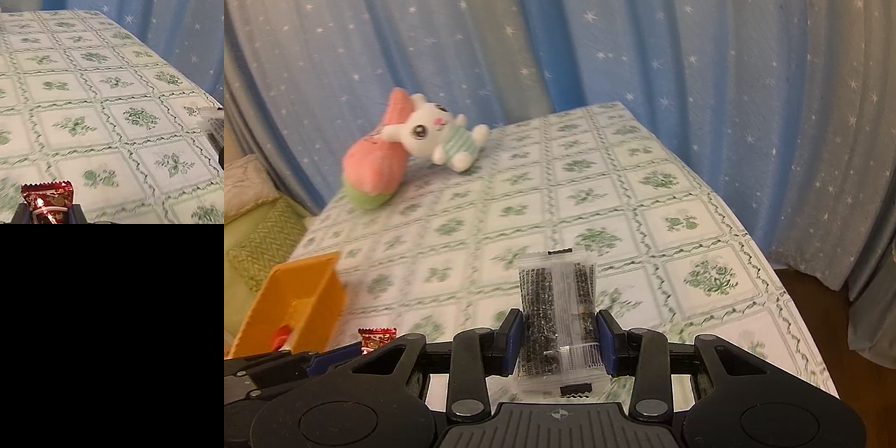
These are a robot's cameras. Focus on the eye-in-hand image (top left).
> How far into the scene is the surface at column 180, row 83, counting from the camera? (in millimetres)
518 mm
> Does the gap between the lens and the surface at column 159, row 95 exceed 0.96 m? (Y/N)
N
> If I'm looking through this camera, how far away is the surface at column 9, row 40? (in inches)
21.3 in
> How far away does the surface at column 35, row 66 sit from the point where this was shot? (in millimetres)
472 mm
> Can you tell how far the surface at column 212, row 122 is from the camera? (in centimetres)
23.0 cm
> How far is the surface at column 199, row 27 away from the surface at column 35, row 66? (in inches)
24.6 in
